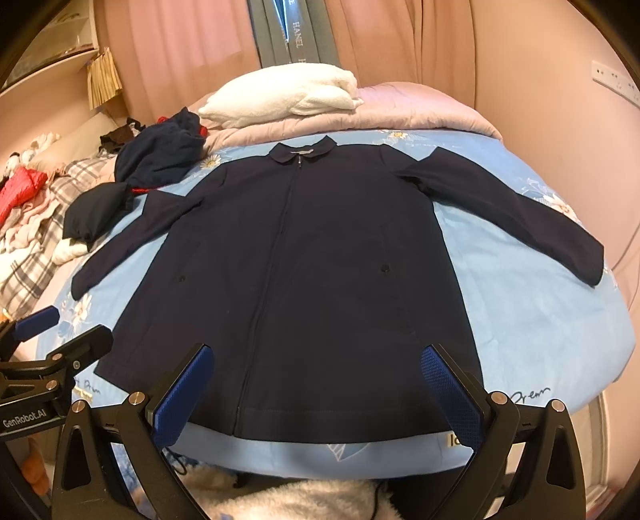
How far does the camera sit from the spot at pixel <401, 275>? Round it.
27 centimeters.
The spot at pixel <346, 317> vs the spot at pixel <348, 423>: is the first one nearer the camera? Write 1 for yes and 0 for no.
0
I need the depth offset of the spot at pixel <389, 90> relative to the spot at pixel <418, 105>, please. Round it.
15 centimeters.
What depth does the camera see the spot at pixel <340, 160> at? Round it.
46 centimeters.
